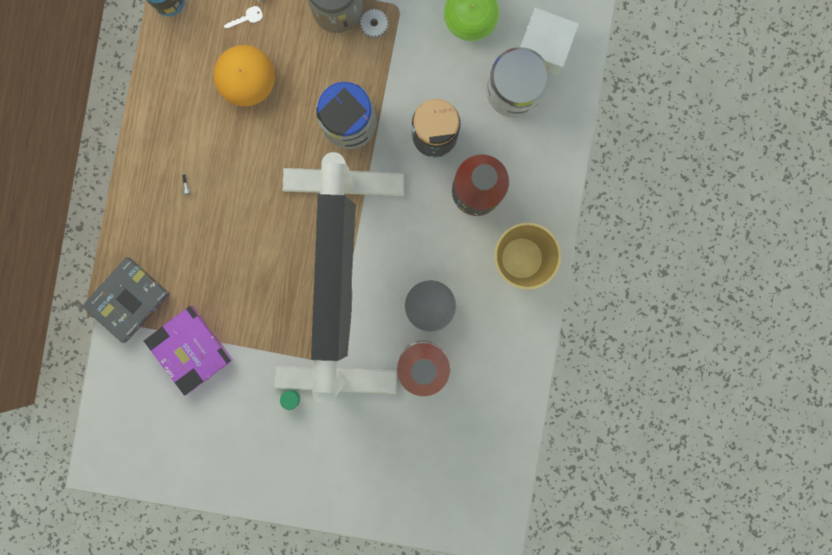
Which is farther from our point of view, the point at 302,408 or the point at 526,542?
the point at 526,542

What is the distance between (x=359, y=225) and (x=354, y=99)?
0.198 m

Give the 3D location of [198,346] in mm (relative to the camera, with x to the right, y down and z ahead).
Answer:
(-283, 89, 1729)

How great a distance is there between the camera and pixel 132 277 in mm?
1730

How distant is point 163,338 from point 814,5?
160.4cm

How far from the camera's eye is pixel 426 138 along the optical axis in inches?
63.94

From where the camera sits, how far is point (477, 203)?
1610 mm

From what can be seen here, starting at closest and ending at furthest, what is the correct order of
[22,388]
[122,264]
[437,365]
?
[437,365], [122,264], [22,388]

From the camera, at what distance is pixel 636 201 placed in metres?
2.675

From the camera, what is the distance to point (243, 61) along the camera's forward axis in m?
1.692

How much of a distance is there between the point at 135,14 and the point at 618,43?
0.973 meters

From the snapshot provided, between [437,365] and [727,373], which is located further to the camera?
[727,373]

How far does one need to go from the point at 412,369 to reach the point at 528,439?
251 mm

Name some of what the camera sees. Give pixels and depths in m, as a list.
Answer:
- block [550, 38]: 1.703 m
- cylinder [289, 400]: 1.727 m

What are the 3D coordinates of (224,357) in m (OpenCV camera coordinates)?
(-0.248, 0.104, 1.729)

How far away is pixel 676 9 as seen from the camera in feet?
8.798

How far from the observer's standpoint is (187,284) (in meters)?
1.758

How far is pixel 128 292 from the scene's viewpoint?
1.729 m
